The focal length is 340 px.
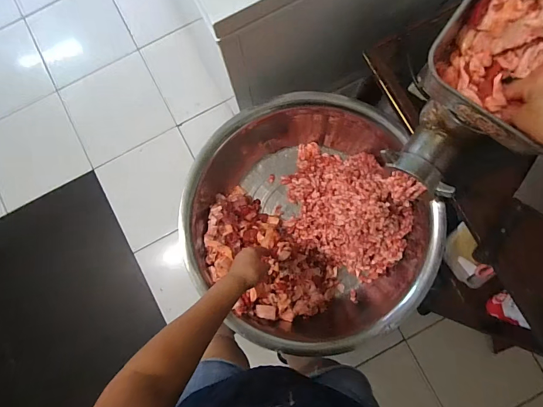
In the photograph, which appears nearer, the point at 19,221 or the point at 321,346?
the point at 321,346

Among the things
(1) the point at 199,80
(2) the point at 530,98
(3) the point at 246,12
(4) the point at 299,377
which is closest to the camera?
(2) the point at 530,98

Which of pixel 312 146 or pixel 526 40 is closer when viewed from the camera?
pixel 526 40

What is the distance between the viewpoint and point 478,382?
46.50 inches

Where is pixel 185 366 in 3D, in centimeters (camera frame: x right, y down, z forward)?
(-11.3, 21.3, 44.5)

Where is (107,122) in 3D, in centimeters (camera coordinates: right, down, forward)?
(-69.4, -34.2, 143.0)

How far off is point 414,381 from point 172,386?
3.901ft

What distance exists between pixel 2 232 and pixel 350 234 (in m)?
1.43

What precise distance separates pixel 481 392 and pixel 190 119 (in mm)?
1493

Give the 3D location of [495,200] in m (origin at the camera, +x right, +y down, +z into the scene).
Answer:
(0.431, -0.006, 0.653)

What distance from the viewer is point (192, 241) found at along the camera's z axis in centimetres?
82.7

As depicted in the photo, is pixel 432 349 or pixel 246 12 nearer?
pixel 246 12

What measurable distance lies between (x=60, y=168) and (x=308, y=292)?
1394 mm

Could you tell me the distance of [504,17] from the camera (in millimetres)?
403

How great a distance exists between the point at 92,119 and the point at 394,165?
133.1 cm

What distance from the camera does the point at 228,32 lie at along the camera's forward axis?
64.2cm

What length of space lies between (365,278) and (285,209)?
0.28 meters

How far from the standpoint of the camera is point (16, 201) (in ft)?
4.76

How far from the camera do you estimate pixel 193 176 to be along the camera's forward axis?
820 millimetres

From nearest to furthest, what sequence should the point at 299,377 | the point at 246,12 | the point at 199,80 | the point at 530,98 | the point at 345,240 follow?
1. the point at 530,98
2. the point at 299,377
3. the point at 246,12
4. the point at 345,240
5. the point at 199,80

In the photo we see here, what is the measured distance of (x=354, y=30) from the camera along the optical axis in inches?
33.31

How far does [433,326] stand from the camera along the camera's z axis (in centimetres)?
126.4

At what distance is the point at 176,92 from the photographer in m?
1.44
